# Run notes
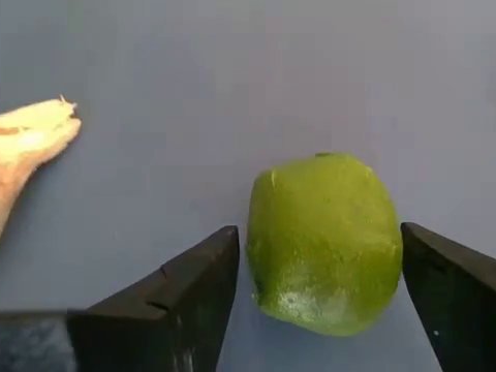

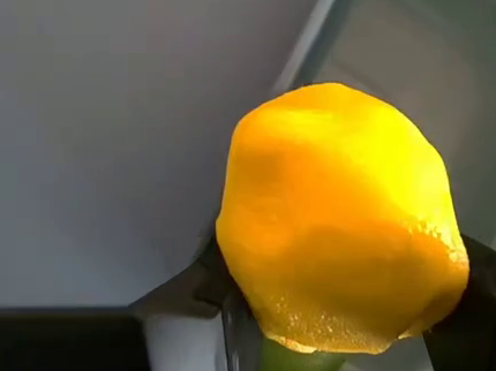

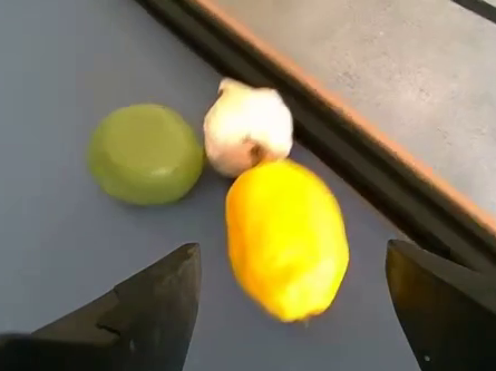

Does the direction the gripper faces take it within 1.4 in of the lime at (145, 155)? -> No.
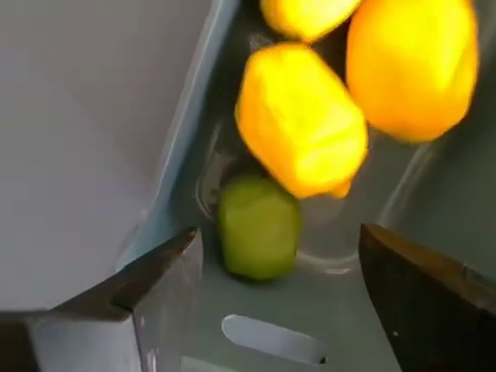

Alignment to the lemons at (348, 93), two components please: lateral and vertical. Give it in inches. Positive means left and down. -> (-1.3, -1.7)
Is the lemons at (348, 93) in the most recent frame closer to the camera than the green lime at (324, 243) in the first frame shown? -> No.
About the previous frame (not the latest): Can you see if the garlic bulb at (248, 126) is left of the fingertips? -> Yes.
